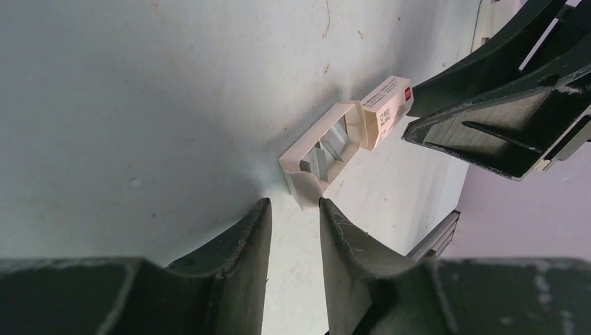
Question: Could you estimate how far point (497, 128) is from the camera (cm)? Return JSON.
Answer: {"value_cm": 18.9}

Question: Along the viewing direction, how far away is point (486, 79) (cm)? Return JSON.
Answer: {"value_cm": 21.6}

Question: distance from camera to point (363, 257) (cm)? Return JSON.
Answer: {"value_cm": 7.6}

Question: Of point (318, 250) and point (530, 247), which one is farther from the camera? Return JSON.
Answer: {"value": "point (530, 247)"}

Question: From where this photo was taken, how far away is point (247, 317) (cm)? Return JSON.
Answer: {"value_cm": 7.8}

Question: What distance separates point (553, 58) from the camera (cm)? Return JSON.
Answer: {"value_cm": 19.2}

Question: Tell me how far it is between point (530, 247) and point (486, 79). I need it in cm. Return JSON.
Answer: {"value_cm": 60.0}

